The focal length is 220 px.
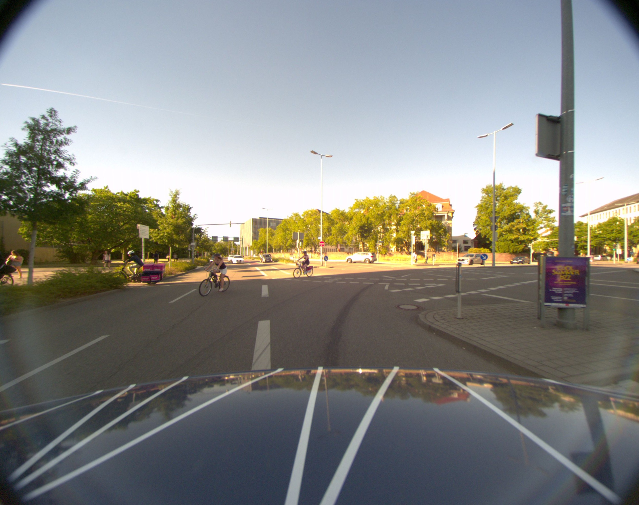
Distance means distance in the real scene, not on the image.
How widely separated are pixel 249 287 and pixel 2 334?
7.07 meters

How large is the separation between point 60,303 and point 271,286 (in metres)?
7.31

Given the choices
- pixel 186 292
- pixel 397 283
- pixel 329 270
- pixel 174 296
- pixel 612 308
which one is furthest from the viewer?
pixel 329 270

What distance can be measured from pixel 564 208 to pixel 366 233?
4596cm

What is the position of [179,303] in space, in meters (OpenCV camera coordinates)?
(-4.99, 1.69, 7.90)

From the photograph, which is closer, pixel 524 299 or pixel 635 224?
pixel 524 299

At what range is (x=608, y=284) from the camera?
10.2m

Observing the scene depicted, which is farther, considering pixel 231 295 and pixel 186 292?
pixel 186 292

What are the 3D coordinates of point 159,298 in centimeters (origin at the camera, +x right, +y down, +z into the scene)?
(-628, 170, 875)

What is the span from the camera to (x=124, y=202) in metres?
24.1

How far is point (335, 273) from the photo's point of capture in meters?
17.2

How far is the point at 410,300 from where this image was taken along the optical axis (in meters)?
7.60

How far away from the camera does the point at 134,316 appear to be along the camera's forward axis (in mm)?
6218

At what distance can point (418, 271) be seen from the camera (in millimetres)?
17639

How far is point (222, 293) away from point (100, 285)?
4979 mm

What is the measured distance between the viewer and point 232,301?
8008 mm

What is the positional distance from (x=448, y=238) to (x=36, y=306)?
68.5 meters

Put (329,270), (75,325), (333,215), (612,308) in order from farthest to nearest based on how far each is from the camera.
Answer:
(333,215), (329,270), (612,308), (75,325)

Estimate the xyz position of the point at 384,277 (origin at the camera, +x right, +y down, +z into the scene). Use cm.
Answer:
(408, 142, 1435)

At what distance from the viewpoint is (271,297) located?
28.3 ft

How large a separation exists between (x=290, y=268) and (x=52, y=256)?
36.0m

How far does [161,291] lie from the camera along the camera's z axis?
10494 mm
